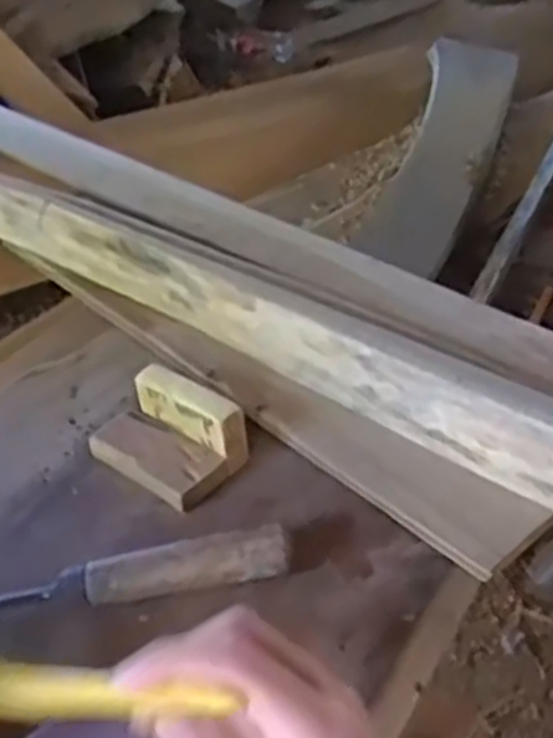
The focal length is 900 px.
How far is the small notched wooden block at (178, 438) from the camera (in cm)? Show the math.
Edges: (134, 382), (248, 456)
True span ≈ 8.5 cm
Span in the image = √((248 − 134)² + (456 − 382)²) = 136 px
Distance = focal length × true span ÷ span in the image = 900 × 8.5 ÷ 136 = 56.2 cm
